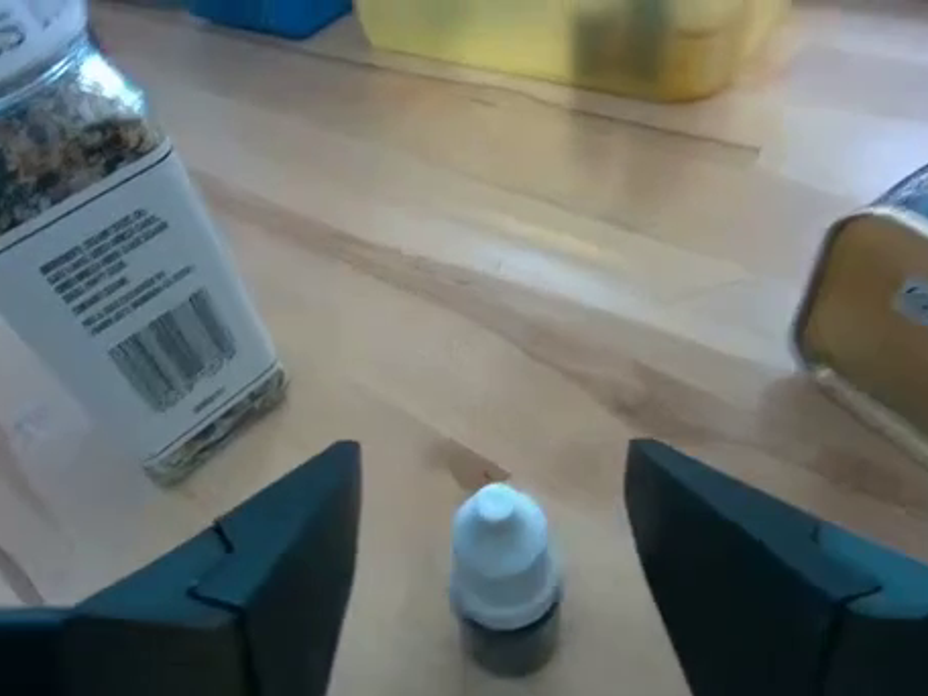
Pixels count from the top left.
**Question:** From the camera's view, to catch the spice jar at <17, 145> before it topples sideways into the white cap at <505, 583>, put the support on its left or right side?
**Answer:** right

**Question:** Turning the picture 90 degrees clockwise into portrait, which half would hold the spice jar, the bottom or top?
**Answer:** top

